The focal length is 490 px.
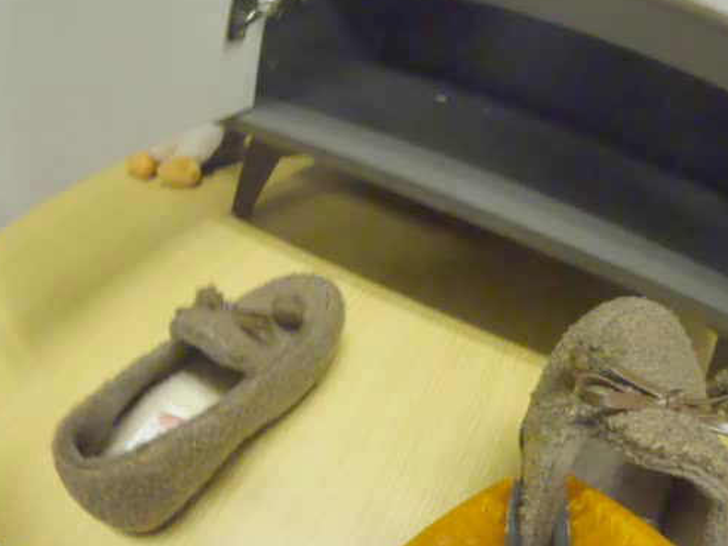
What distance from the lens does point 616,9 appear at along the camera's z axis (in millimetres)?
391

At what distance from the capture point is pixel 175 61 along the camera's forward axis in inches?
10.93

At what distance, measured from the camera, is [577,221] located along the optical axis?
0.291 meters

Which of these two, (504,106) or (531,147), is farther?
(504,106)

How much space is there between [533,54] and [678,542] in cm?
54.0

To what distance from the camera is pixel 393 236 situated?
1.496 ft

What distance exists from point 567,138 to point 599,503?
409mm

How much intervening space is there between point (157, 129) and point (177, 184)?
19.9cm

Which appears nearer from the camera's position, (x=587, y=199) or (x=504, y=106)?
(x=587, y=199)

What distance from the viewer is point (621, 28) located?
39.9cm

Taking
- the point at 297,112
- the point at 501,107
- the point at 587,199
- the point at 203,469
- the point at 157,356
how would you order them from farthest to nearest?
1. the point at 501,107
2. the point at 297,112
3. the point at 587,199
4. the point at 157,356
5. the point at 203,469

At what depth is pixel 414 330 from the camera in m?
0.358

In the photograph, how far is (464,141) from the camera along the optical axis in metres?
0.369

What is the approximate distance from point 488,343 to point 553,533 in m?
0.258

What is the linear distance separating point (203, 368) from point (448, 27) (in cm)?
49.9

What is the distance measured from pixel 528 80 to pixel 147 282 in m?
0.457

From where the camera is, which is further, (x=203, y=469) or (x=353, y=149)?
(x=353, y=149)

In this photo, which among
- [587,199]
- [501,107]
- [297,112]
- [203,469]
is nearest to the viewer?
[203,469]

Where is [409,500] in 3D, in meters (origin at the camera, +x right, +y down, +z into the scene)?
(0.017, 0.144, 0.240)

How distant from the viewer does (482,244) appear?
0.461 meters

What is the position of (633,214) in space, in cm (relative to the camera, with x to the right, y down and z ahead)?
(19.9, -5.3, 31.2)

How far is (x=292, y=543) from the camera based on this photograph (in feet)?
0.702

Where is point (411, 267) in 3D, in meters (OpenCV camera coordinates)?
(0.042, -0.005, 0.420)
